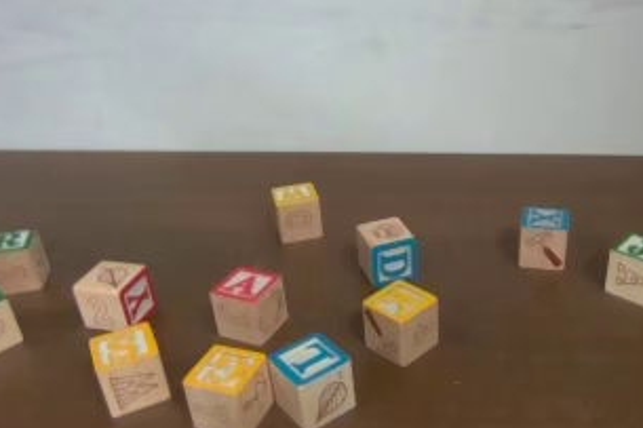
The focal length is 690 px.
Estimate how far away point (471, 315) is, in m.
0.414
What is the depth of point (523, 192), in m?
0.558
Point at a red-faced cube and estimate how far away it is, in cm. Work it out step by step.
Position in the image: (117, 292)
Edge pixels: (78, 306), (150, 282)
Size in pixels = √((150 − 78)² + (306 − 282)²) = 76 px
Physical size ≈ 4.2 cm
Depth = focal length × physical size / size in pixels = 690 × 4.2 / 76 = 38.1 cm
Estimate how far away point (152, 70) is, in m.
0.618
